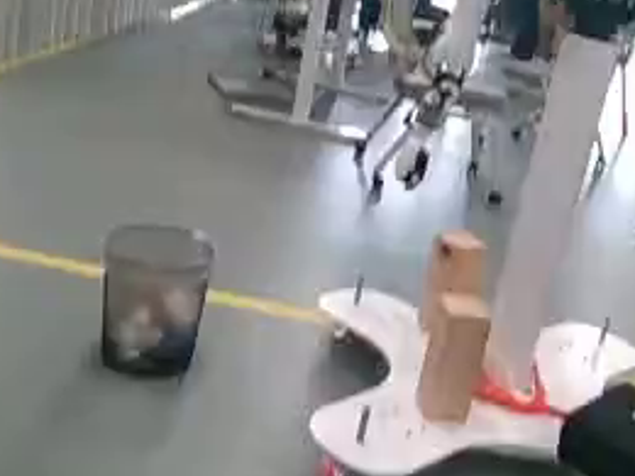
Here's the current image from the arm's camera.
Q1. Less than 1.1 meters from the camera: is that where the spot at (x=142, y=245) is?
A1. no

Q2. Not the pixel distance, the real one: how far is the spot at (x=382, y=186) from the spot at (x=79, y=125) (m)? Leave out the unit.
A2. 1.26

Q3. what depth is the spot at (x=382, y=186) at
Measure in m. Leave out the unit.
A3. 3.90

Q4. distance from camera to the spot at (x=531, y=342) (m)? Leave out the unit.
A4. 2.09

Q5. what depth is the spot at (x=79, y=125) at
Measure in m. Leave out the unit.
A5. 3.95

